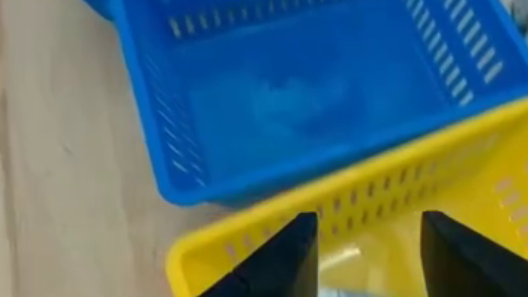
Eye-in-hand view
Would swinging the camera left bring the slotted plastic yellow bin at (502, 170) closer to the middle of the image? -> no
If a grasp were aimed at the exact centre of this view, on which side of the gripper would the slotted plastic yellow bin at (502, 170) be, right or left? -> right
